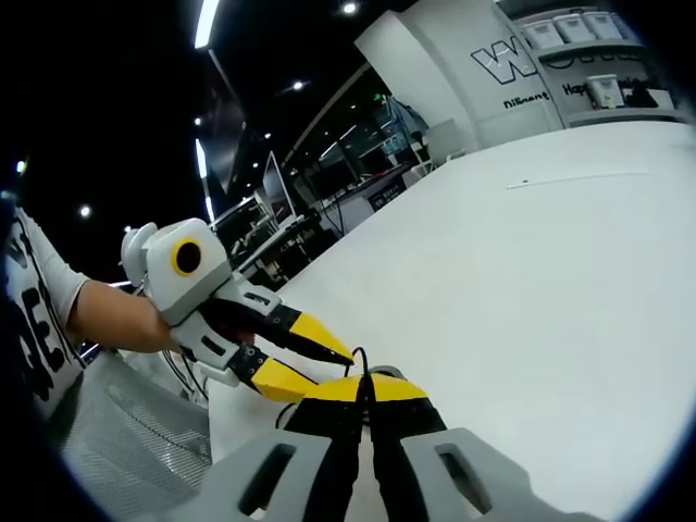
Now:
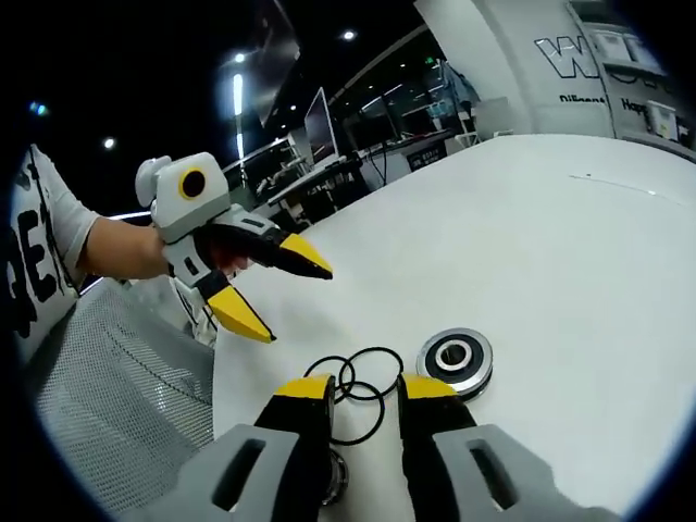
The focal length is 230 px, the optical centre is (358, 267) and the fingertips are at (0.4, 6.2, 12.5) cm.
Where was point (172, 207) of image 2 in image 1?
[169, 286]
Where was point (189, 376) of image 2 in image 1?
[195, 437]
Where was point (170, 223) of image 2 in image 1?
[170, 305]
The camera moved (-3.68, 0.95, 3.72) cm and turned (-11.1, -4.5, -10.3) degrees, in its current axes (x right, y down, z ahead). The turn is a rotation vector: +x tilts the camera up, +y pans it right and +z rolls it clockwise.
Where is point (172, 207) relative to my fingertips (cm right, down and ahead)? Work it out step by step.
Same point in image 1: (169, 286)
Lens distortion: too large to triangulate
Depth by eye: about 13.7 cm
Right of the camera: about -15.1 cm
Down from the camera: about -4.9 cm
From the fingertips = (right, down, depth) - fingertips = (-15.1, -4.9, 13.7) - (0.4, 6.2, 12.5) = (-15.5, -11.1, 1.2) cm
Between the fingers? no
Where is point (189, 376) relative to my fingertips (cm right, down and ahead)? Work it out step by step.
Same point in image 1: (195, 437)
Lens distortion: too large to triangulate
Depth by eye: about 18.7 cm
Right of the camera: about -19.1 cm
Down from the camera: about 12.4 cm
From the fingertips = (right, down, depth) - fingertips = (-19.1, 12.4, 18.7) - (0.4, 6.2, 12.5) = (-19.5, 6.2, 6.2) cm
Between the fingers? no
